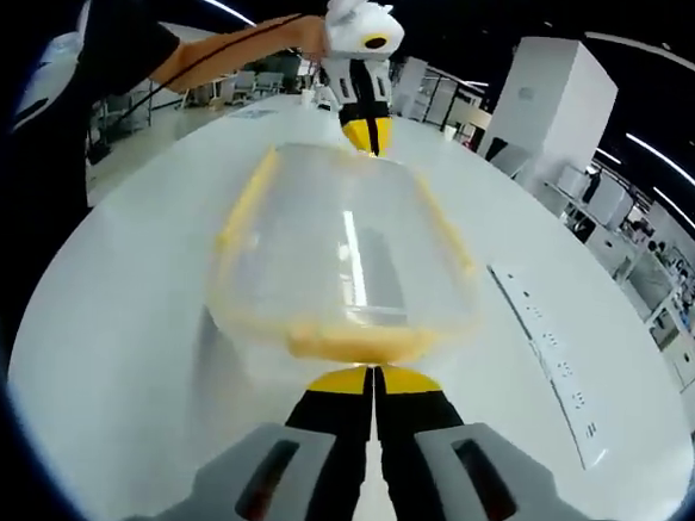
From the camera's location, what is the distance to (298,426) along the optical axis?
63 millimetres

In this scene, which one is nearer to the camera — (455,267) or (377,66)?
(455,267)

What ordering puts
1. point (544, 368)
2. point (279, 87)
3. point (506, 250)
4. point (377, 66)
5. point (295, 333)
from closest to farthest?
1. point (295, 333)
2. point (544, 368)
3. point (377, 66)
4. point (506, 250)
5. point (279, 87)

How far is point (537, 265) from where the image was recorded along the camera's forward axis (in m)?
0.346

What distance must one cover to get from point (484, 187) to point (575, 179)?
2.066 metres

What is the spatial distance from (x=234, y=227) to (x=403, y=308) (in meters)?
0.155

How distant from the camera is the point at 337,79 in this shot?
0.224 meters

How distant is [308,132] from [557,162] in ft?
9.507

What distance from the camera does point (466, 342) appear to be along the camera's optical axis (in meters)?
0.199

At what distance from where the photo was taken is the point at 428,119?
17.817ft

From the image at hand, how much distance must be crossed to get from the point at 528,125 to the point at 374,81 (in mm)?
2983

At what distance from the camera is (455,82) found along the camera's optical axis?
182.76 inches

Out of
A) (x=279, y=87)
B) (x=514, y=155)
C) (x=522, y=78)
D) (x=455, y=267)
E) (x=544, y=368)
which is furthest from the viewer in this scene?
(x=279, y=87)

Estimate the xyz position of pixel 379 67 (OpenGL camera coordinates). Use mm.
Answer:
(32, 229, -233)

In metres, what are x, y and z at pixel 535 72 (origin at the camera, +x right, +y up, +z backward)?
(2.195, 2.309, -1.732)

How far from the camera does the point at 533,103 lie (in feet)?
6.176

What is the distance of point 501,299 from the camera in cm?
25.6

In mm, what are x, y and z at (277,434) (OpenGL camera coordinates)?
(-21, -47, -55)

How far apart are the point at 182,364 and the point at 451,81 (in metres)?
6.857

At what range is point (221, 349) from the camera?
0.499ft

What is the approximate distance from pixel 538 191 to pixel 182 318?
315.9cm

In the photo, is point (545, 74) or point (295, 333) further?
point (545, 74)

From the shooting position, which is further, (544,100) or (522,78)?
(522,78)
